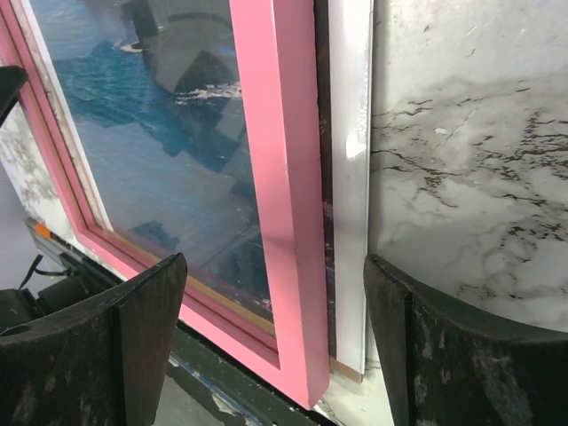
**From where this photo was taken, how far away is the point at (485,205) (cm)? Answer in a sentence.**
It's roughly 11.5 cm from the lens.

**How far is it from the point at (421,36) over to the point at (487,109) (cm)? Tell me briefly.**
3.0 cm or so.

**distance camera the point at (291,205)
Report lengths in cm. Tell me briefly.**
Depth: 14.0 cm.

**Estimate depth: the point at (540,352). Report lengths in cm. Tell me briefly.**
Close to 4.5 cm.

**The point at (84,201) is how far from the camera (cm)? Tell me briefly.**
37.0 cm.

**How far does the camera sit from the point at (487,109) (cm)? Answer in a sentence.**
It's 10.3 cm away.

